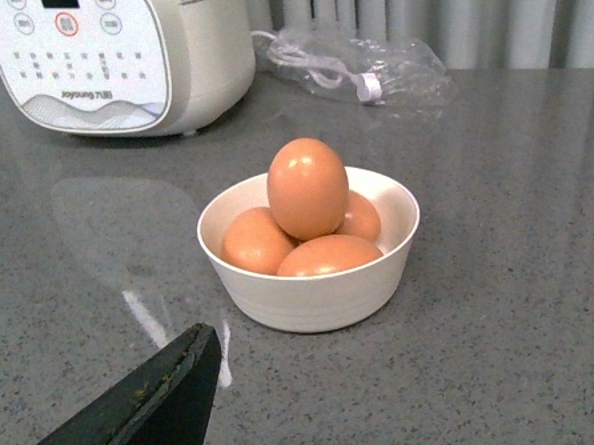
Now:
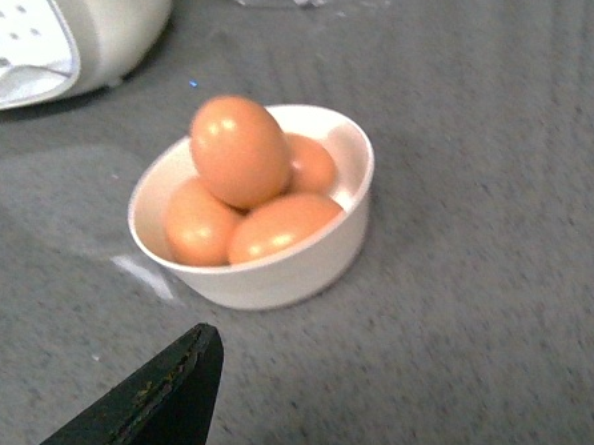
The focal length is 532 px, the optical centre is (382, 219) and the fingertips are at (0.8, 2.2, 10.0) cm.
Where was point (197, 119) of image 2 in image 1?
[278, 152]
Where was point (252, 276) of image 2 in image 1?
[295, 289]
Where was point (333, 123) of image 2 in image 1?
[386, 186]
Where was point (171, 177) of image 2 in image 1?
[240, 201]
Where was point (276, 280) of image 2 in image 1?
[311, 303]
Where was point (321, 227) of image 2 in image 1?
[361, 264]
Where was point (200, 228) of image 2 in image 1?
[255, 245]
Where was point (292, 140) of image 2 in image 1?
[348, 194]
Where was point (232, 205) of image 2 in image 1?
[288, 233]
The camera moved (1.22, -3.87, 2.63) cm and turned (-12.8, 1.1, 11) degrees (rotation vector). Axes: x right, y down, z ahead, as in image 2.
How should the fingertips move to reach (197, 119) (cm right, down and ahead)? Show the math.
In image 1: (278, 152)
Lens distortion: small
Corrected for the turn = (278, 152) rotated by (12.8, -1.1, -11) degrees = (238, 50)
Shift in y = 50 - 119 = -69 px
Pixels from centre = 50 - 219 = -169 px
Depth = (focal length · move down - pixels from centre · move ahead) / shift = (532 · (-3.87) - (-169) · 2.63) / (-69) = (-2058.84 - (-444.47)) / (-69) = -1614.37 / (-69) = 23.4 cm
Right of the camera = (x - centre x) · depth / focal length = (197 - 382) · 23.4 / 532 = -8.1 cm
Down from the camera = (y - centre y) · depth / focal length = (119 - 219) · 23.4 / 532 = -4.4 cm
From the fingertips = (right, down, depth) - fingertips = (-8.1, -4.4, 23.4) - (0.8, 2.2, 10.0) = (-8.9, -6.6, 13.4) cm
Would closing now pinch that exact spot? no
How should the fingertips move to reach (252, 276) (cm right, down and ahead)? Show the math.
In image 1: (295, 289)
Lens distortion: small
Corrected for the turn = (295, 289) rotated by (12.8, -1.1, -11) degrees = (289, 187)
Shift in y = 187 - 276 = -89 px
Pixels from centre = 187 - 219 = -32 px
Depth = (focal length · move down - pixels from centre · move ahead) / shift = (532 · (-3.87) - (-32) · 2.63) / (-89) = (-2058.84 - (-84.16)) / (-89) = -1974.68 / (-89) = 22.2 cm
Right of the camera = (x - centre x) · depth / focal length = (252 - 382) · 22.2 / 532 = -5.4 cm
Down from the camera = (y - centre y) · depth / focal length = (276 - 219) · 22.2 / 532 = 2.4 cm
From the fingertips = (right, down, depth) - fingertips = (-5.4, 2.4, 22.2) - (0.8, 2.2, 10.0) = (-6.2, 0.2, 12.2) cm
Would closing now pinch that exact spot? no
